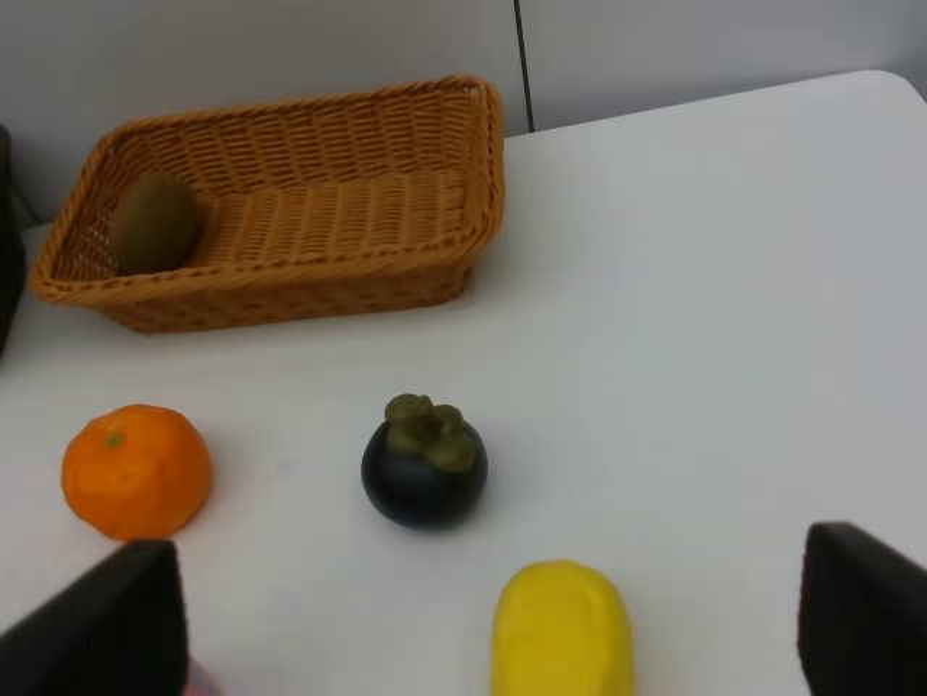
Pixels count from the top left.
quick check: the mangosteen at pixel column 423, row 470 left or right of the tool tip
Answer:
To reach the mangosteen at pixel column 423, row 470, the hand has to go left.
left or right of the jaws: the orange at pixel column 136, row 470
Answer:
To bring the tool in line with the orange at pixel column 136, row 470, nudge it left.
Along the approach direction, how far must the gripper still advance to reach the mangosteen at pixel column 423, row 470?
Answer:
Moving straight along its axis, the tool tip reaches the level of the mangosteen at pixel column 423, row 470 after 259 mm.
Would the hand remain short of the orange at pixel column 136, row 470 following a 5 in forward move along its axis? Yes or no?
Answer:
yes
